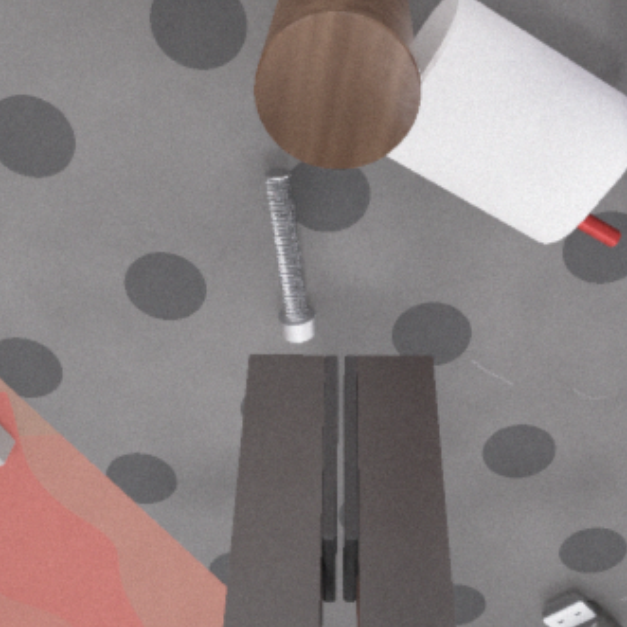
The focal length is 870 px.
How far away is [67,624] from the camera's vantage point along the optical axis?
0.304 meters

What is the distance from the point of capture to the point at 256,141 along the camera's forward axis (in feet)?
0.641

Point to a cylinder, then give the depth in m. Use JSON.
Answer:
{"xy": [340, 57], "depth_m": 0.127}

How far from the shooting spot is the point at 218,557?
27.9 cm

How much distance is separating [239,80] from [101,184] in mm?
43

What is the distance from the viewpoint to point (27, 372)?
239mm

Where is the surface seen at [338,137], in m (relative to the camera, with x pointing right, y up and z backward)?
(0.004, 0.028, -0.135)

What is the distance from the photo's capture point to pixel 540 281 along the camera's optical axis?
214 millimetres

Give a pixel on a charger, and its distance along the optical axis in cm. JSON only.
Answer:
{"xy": [519, 125], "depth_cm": 16.4}

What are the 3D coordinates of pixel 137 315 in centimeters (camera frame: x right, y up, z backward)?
(-4.5, 0.0, -22.6)

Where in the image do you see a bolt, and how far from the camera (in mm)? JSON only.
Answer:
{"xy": [288, 260], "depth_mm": 205}

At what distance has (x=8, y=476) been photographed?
26.5cm

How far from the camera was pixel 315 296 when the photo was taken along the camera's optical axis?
220 mm

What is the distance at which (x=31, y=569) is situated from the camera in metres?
0.289
